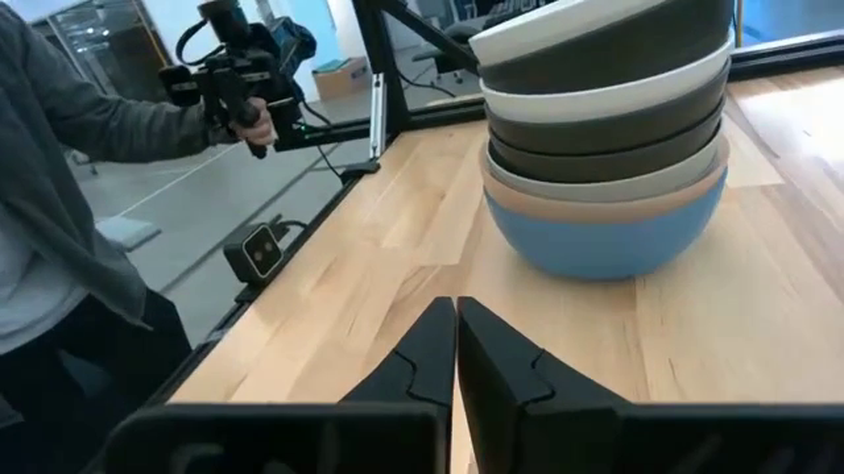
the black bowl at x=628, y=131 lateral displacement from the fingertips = Right: 0.107 metres.
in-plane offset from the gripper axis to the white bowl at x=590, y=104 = Right: 0.084 metres, up: 0.043 metres.
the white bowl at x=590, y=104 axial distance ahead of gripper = 0.152 metres.
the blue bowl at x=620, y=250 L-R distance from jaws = Right: 0.121 metres.
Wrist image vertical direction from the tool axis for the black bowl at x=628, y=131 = Up.
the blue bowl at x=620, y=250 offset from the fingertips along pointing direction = 0.165 metres.
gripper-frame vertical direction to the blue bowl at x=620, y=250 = Down.
